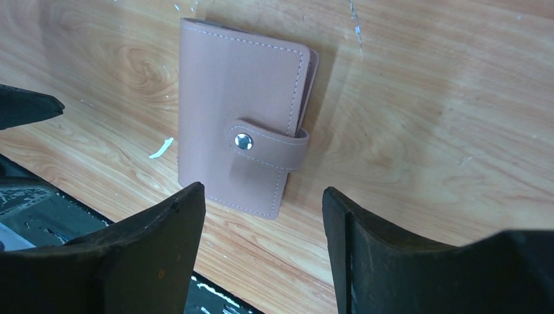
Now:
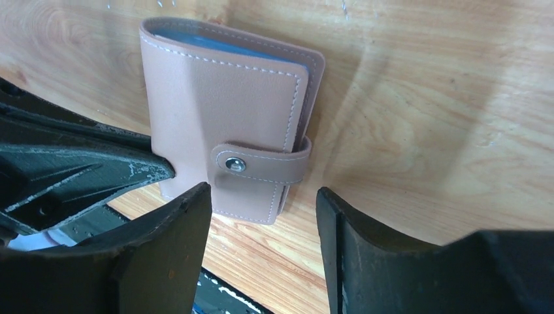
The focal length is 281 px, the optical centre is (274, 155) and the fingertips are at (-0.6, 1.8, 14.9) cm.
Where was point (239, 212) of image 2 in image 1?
[242, 203]
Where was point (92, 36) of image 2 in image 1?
[88, 25]
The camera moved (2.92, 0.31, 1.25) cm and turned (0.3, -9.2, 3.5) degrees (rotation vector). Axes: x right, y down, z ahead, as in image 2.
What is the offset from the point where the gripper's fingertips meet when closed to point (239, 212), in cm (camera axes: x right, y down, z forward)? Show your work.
Match in image 1: (242, 203)
Lens distortion: small
Corrected for the turn = (242, 203) rotated by (-0.3, 9.2, -3.5) degrees = (290, 205)
Parallax in x = 290 - 239 = 51 px
Pixels from centre = 290 - 274 = 16 px
Depth = (focal length × move right - pixels from centre × move ahead) / parallax = (281 × 2.92 - 16 × 1.25) / 51 = (820.52 - 20) / 51 = 800.52 / 51 = 15.7 cm
Right of the camera = (x - centre x) × depth / focal length = (239 - 274) × 15.7 / 281 = -2.0 cm
Down from the camera = (y - centre y) × depth / focal length = (212 - 155) × 15.7 / 281 = 3.2 cm
Offset = (right, down, depth) - fingertips = (-2.0, 3.2, 15.7) - (-0.6, 1.8, 14.9) = (-1.4, 1.4, 0.8) cm
Would closing now pinch that exact spot? maybe
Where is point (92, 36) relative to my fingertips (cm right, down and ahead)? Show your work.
Match in image 1: (88, 25)
Lens distortion: small
Corrected for the turn = (88, 25) rotated by (-0.3, 9.2, -3.5) degrees = (141, 47)
Parallax in x = 141 - 92 = 49 px
Pixels from centre = 141 - 274 = -133 px
Depth = (focal length × move right - pixels from centre × move ahead) / parallax = (281 × 2.92 - (-133) × 1.25) / 49 = (820.52 - (-166.25)) / 49 = 986.77 / 49 = 20.1 cm
Right of the camera ≈ -13.2 cm
Down from the camera ≈ -8.6 cm
Offset = (right, down, depth) - fingertips = (-13.2, -8.6, 20.1) - (-0.6, 1.8, 14.9) = (-12.6, -10.4, 5.2) cm
Would closing now pinch that exact spot? no
